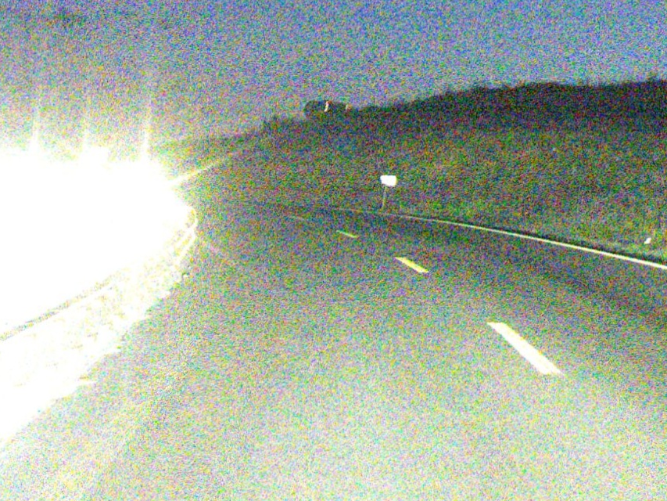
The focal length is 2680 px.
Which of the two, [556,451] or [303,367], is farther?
[303,367]

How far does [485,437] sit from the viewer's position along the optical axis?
15.2m

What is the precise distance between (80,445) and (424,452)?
188 centimetres

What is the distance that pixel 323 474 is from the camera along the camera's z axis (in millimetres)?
13482

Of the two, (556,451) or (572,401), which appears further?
(572,401)

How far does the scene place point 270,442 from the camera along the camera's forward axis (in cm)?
1488

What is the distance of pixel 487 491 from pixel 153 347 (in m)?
9.62

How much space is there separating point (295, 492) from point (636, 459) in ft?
7.90

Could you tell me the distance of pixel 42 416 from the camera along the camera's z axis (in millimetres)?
15070

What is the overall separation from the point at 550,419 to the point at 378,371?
391 cm

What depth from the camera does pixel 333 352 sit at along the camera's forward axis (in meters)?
22.2

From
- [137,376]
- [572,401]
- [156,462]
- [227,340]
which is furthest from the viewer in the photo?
[227,340]

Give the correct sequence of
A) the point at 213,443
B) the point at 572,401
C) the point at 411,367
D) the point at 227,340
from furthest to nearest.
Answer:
the point at 227,340, the point at 411,367, the point at 572,401, the point at 213,443

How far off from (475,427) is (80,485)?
370 centimetres

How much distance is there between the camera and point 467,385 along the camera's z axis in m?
19.1

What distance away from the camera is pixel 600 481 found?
13.3 meters

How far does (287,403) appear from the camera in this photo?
17.4 metres

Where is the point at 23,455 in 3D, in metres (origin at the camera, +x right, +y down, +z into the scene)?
(-1.63, 1.07, 14.13)

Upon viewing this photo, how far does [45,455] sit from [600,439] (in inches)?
129

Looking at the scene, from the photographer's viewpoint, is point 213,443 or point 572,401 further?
point 572,401

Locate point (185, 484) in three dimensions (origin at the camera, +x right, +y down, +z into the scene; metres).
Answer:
(-0.71, 1.12, 12.99)

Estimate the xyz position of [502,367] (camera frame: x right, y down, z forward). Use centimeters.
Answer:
(131, 90, 2080)

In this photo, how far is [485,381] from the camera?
1936 centimetres
